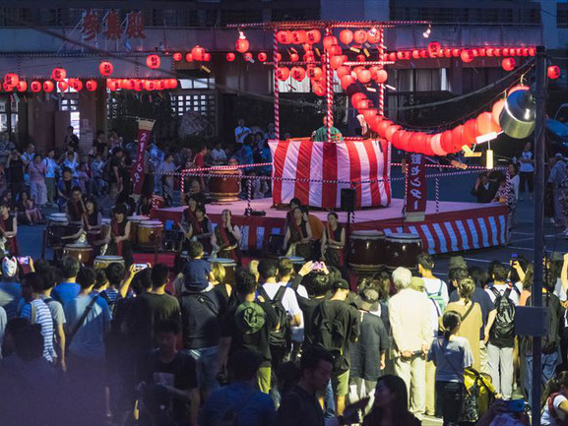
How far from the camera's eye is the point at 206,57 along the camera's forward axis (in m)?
37.9

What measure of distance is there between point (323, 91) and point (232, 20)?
2008 centimetres

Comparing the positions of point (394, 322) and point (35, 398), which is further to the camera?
point (394, 322)

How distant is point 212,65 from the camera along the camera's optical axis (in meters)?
45.1

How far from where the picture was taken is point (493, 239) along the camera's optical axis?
908 inches

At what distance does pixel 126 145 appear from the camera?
37.6m

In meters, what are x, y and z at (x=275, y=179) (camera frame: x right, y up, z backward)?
(-0.16, 0.59, -21.48)

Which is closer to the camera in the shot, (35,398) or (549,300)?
(35,398)

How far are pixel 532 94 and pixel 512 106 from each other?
188 millimetres

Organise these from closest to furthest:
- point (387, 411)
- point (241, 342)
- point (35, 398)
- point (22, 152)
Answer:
point (387, 411), point (35, 398), point (241, 342), point (22, 152)

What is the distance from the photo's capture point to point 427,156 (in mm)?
36491

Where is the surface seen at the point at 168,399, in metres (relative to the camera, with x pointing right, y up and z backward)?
(-0.81, -1.31, -8.49)

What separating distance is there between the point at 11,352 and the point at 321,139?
45.5 feet

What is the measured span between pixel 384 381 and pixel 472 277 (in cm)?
522

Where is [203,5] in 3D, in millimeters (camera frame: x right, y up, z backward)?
(-2953, 7599, -44350)

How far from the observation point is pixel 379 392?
750 cm

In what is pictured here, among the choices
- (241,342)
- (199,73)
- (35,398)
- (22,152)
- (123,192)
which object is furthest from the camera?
(199,73)

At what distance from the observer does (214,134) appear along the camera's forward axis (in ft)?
147

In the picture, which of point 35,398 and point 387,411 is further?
point 35,398

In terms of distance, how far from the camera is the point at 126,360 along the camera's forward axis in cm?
1000

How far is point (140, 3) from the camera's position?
1999cm

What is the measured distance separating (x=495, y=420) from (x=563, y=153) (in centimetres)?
3451

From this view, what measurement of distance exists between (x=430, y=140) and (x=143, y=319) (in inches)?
423
